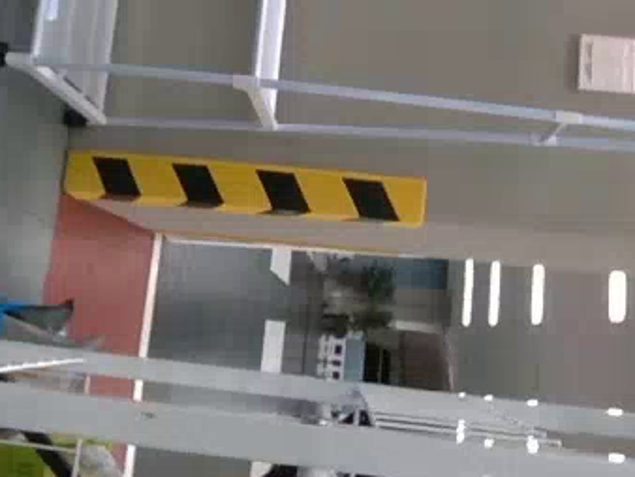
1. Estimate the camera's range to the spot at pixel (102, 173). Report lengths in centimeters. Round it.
157
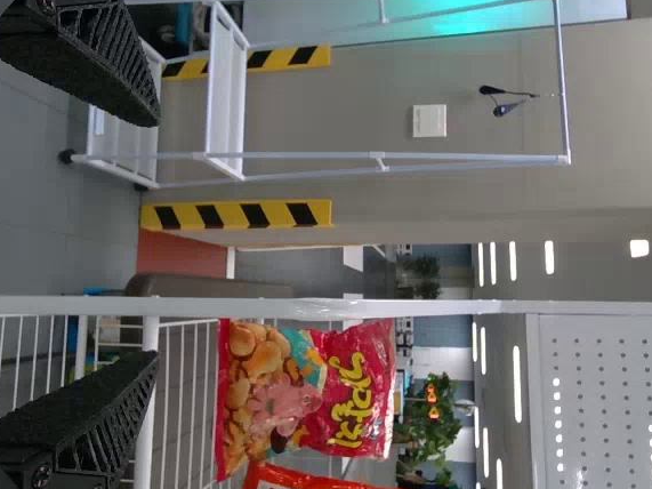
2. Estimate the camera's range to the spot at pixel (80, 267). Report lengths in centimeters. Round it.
148
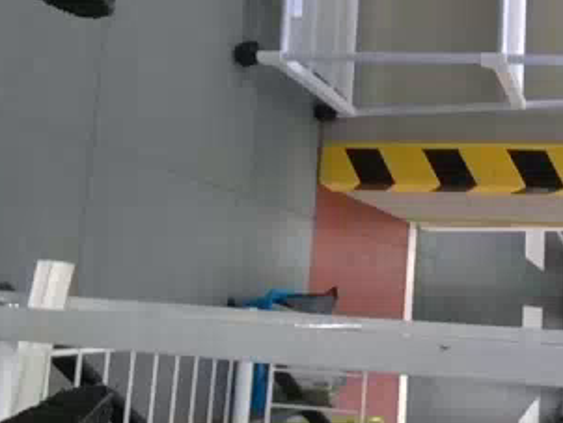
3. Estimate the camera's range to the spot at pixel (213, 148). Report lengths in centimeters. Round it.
135
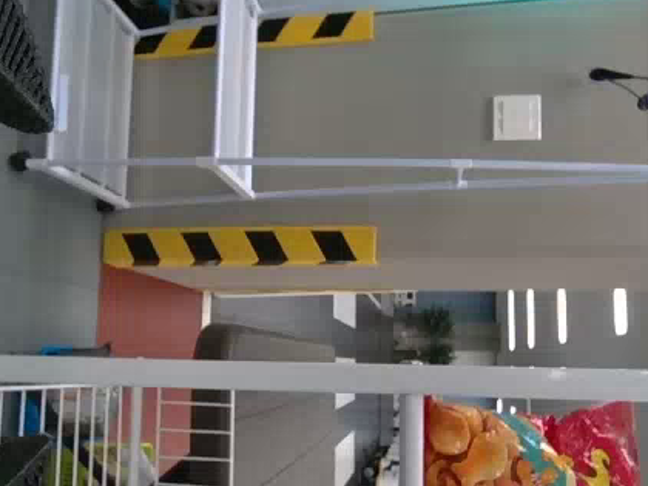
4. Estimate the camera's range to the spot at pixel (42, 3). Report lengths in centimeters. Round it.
140
